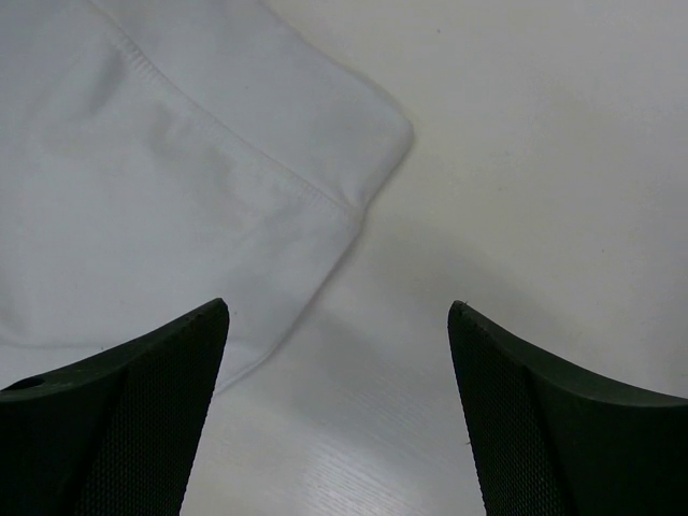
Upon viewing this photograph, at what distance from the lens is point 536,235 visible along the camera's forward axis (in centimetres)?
27.2

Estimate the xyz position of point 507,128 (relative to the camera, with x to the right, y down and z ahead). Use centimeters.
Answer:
(9.7, -7.9, 26.4)

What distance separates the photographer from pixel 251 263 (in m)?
0.247

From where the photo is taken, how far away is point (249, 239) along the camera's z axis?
0.246 meters

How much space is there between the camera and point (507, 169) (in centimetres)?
26.6

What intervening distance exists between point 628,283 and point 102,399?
1.023 feet

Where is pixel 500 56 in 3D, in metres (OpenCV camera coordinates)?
(0.091, -0.123, 0.260)

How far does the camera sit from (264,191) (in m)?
0.245

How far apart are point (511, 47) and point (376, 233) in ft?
0.470

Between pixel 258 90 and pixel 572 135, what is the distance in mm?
199

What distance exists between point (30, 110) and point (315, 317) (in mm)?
193

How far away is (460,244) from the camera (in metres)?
0.265

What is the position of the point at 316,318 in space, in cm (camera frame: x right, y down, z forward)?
(-2.2, 3.8, 25.5)

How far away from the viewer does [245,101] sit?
24.0 cm

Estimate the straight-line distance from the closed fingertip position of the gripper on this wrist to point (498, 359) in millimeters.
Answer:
66

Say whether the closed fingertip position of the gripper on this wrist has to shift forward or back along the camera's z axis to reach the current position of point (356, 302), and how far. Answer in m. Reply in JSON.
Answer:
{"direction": "forward", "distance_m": 0.109}

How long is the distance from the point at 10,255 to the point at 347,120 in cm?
20.3

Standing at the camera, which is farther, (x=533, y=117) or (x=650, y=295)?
(x=650, y=295)

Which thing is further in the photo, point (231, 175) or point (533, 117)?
point (533, 117)

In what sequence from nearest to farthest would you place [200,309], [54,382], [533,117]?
[54,382] < [200,309] < [533,117]

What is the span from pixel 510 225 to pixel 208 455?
23.5 centimetres

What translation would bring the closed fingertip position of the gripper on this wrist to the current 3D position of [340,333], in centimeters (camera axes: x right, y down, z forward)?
(-0.2, 2.9, 10.9)

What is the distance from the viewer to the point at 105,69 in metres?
0.229

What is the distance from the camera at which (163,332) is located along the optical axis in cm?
10.8

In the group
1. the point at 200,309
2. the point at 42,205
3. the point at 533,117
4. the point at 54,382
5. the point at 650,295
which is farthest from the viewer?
the point at 650,295

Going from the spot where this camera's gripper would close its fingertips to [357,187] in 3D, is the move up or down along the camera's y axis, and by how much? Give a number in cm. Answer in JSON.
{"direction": "up", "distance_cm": 5.9}

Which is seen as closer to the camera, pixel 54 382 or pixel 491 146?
pixel 54 382
